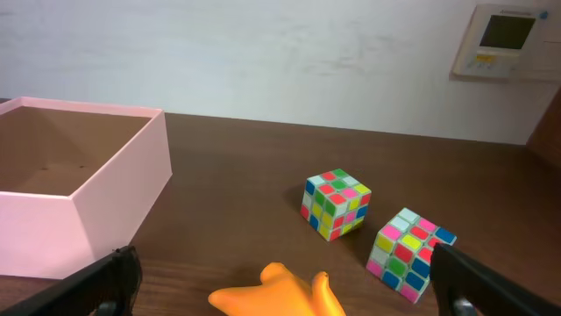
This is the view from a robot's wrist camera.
Question: To slide the cube at (x=409, y=235) away from the centre of the photo, which side of it should you push on, right or left?
Answer: left

Question: To tow the cube at (x=409, y=235) closer to the centre of the photo, which side of it should the rope be tied to, left or right?
Answer: left

